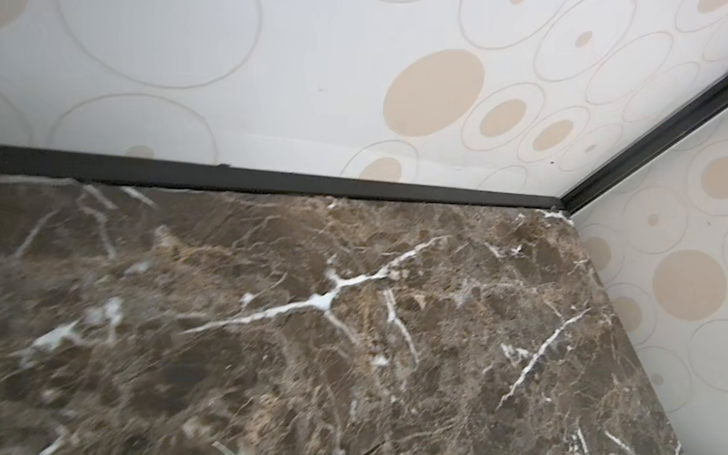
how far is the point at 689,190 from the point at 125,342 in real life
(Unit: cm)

72.4

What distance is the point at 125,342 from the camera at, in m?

0.279

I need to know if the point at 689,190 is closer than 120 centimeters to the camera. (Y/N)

Y

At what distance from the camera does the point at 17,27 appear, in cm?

27.9

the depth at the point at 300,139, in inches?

16.5

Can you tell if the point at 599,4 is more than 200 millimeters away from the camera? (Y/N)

Y

